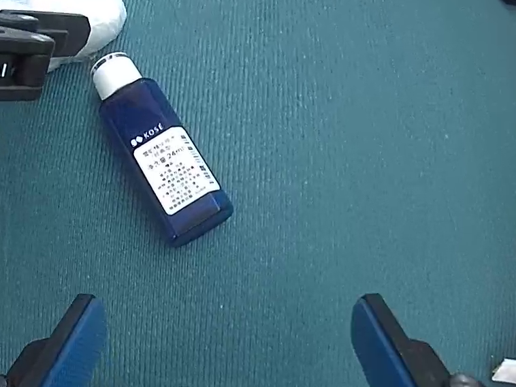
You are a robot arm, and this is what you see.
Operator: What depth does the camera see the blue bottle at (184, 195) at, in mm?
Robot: 152
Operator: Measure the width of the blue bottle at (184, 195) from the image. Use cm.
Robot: 2.6
